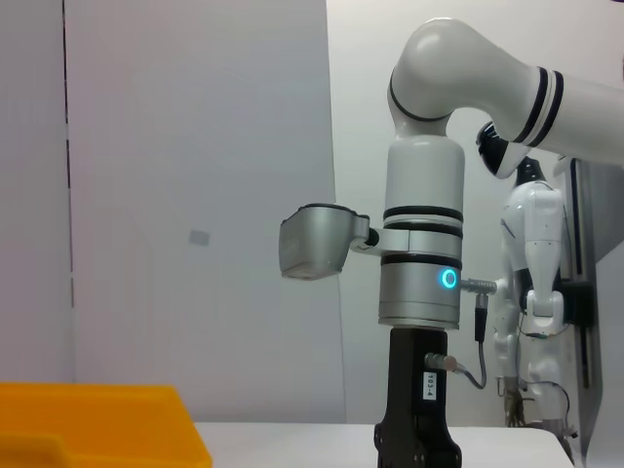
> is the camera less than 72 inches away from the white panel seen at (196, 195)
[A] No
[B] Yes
B
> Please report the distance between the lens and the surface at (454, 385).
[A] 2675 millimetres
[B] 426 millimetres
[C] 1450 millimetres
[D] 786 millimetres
A
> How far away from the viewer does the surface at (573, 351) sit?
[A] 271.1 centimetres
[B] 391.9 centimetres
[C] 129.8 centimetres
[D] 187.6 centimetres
D
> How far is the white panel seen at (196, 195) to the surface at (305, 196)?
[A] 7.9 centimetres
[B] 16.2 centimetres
B
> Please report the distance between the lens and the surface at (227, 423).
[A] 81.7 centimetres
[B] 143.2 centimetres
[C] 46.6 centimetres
A
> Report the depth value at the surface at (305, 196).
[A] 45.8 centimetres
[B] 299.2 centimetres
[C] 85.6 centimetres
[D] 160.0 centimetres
C
